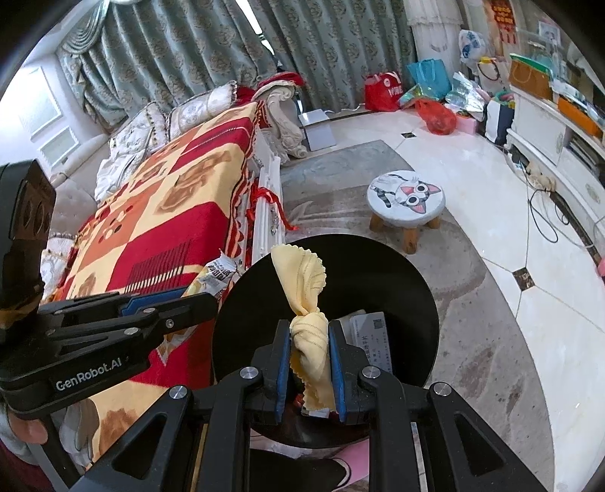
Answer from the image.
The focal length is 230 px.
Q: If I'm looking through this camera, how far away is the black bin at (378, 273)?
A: 0.242 m
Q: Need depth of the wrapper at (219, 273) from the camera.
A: 0.144 m
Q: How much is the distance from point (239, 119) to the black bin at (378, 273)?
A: 0.742 m
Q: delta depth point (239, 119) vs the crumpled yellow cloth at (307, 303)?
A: 0.548 m
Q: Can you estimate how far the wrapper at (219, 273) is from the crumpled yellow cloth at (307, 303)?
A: 0.063 m
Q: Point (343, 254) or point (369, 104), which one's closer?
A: point (343, 254)
